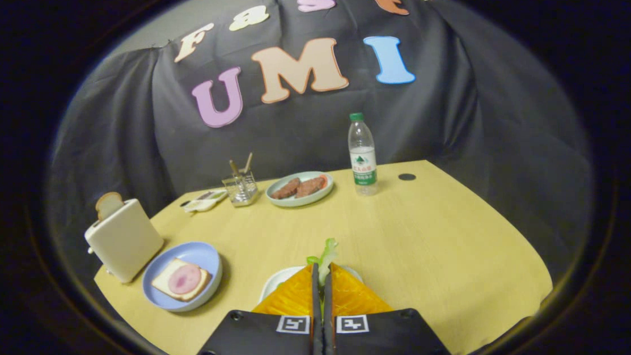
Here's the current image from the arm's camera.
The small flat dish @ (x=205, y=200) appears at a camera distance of 64.8cm.
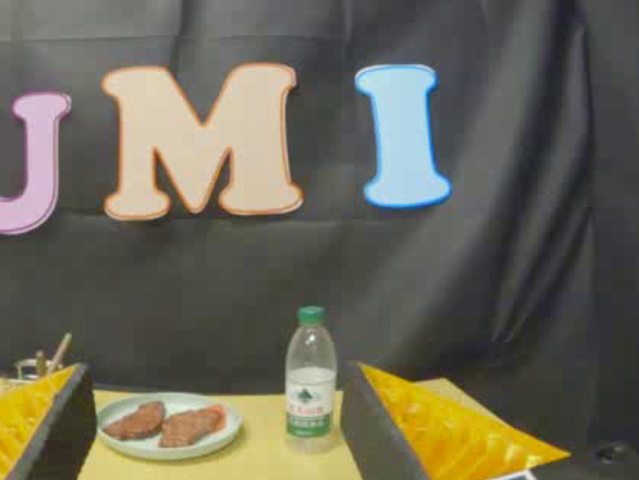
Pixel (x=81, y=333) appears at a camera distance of 89.7cm.
